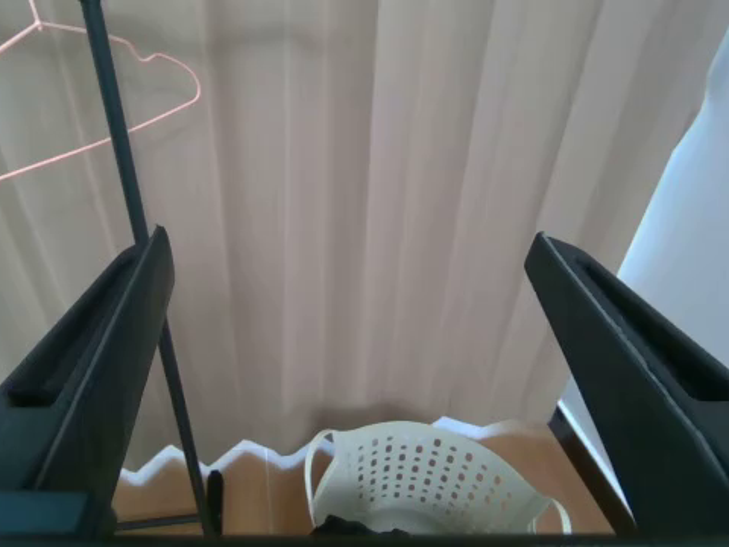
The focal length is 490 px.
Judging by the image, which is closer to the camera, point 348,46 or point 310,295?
point 348,46

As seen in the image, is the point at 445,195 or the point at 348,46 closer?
the point at 348,46

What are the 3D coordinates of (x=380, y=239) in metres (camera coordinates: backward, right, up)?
(-0.994, 0.031, 0.068)

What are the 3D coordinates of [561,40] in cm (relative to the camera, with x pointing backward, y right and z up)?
(-83.4, 31.9, 38.0)

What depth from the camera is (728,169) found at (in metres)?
0.958

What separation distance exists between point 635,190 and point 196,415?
110.3 cm

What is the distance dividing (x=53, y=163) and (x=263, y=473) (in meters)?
0.944

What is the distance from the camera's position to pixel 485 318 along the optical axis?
1211 mm

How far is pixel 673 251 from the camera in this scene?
107.8cm

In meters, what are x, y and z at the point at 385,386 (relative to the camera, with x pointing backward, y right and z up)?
(-1.297, 0.052, -0.294)

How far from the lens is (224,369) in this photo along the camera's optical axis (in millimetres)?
1174

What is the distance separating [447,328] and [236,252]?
53.8 cm

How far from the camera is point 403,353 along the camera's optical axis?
1.231 meters

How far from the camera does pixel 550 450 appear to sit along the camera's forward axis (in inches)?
58.19

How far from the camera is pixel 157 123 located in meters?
0.774

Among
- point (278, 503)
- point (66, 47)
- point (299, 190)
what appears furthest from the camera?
point (278, 503)

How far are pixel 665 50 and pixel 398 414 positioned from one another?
39.81 inches

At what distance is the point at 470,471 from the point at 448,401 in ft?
0.979

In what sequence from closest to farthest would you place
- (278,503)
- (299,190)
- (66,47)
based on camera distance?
(66,47) < (299,190) < (278,503)

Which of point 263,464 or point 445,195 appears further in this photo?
point 263,464

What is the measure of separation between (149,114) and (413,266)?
0.589 m

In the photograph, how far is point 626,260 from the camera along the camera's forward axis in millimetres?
1201

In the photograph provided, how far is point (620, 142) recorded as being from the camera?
0.969 meters
